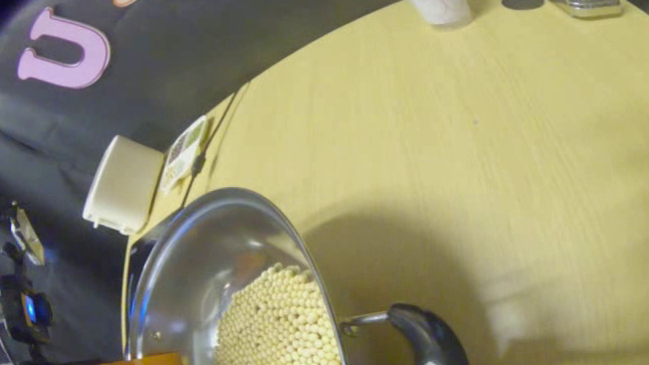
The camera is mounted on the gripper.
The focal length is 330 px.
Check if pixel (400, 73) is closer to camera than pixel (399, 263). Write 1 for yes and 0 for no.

0

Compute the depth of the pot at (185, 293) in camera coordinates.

10.7 in from the camera.

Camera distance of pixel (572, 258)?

Roughly 6.1 in from the viewpoint.

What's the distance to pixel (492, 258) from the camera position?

Roughly 7.5 in.

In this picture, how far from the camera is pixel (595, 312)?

Close to 5.0 in.

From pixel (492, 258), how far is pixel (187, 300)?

~10.7 in

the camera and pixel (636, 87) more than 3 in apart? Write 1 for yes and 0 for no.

1

